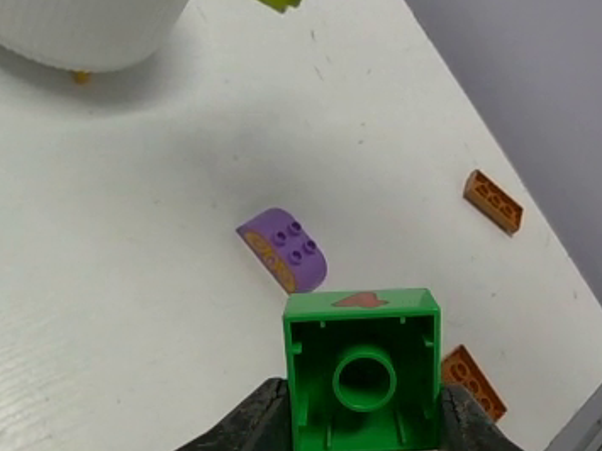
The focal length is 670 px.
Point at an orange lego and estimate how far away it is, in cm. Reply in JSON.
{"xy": [484, 194], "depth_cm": 62.3}
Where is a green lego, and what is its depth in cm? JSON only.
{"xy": [363, 350], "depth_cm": 13.9}
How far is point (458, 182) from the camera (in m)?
0.62
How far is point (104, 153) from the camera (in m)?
0.41
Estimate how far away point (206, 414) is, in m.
0.38
